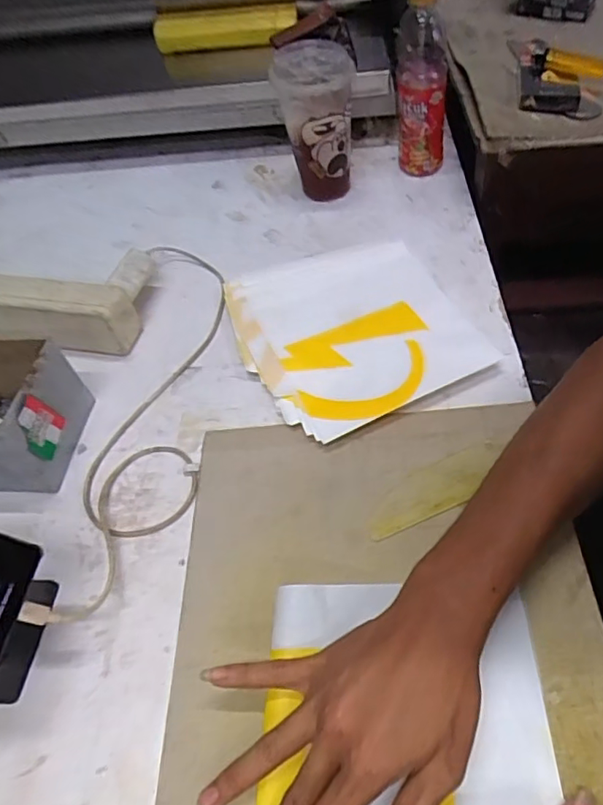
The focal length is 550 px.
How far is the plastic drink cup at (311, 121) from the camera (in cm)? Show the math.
Opposite edges: (298, 40), (344, 195)
True size ≈ 18.4 cm
Size in pixels = √((344 - 298)² + (195 - 40)²) = 162 px
Depth = focal length × true size / size in pixels = 550 × 18.4 / 162 = 62.5 cm
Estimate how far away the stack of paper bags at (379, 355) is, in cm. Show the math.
Opposite edges: (247, 370), (434, 281)
True size ≈ 19.6 cm
Size in pixels = √((434 - 247)² + (370 - 281)²) = 207 px
Depth = focal length × true size / size in pixels = 550 × 19.6 / 207 = 52.1 cm
